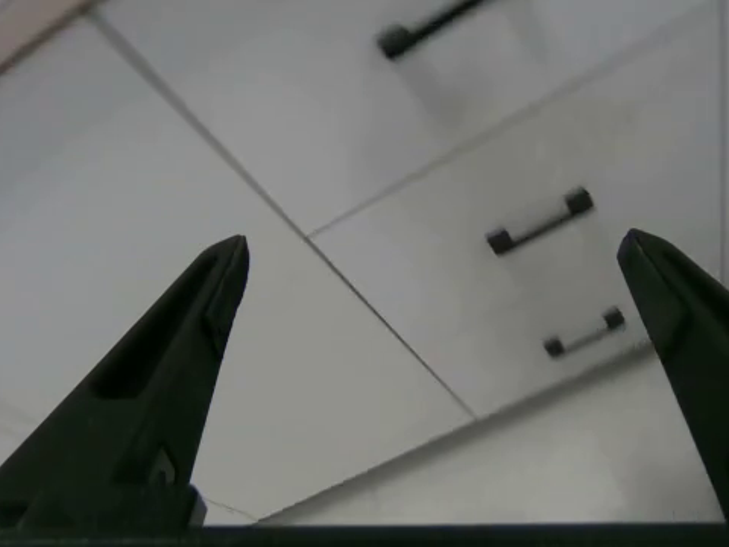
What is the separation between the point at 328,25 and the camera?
30.0 centimetres

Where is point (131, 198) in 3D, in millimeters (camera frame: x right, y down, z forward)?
(-161, -52, 355)

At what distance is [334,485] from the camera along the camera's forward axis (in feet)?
2.354

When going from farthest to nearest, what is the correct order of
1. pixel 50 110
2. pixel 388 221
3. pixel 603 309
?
pixel 603 309 > pixel 388 221 > pixel 50 110

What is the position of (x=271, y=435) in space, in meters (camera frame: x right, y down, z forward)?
(-0.110, 0.192, 0.591)

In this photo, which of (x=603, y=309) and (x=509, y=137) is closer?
(x=509, y=137)

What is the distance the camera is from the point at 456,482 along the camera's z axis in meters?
0.776

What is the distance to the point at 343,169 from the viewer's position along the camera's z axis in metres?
0.368

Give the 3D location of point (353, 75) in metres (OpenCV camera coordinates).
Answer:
(-0.007, -0.128, 0.323)

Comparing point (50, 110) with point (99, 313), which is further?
point (99, 313)

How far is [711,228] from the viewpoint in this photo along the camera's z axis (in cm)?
50.0

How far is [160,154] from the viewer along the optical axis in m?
0.336

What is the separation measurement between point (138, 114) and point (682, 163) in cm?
44.3

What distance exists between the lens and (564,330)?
1.858 feet

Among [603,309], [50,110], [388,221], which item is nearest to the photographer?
[50,110]

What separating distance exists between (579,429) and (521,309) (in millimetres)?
324

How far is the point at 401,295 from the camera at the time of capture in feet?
1.545

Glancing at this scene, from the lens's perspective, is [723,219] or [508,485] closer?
[723,219]

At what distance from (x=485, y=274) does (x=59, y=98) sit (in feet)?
1.169

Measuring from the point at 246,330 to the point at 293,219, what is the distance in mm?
131

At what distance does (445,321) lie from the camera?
511 mm

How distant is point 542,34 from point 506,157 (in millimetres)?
93

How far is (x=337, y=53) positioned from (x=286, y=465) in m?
0.521
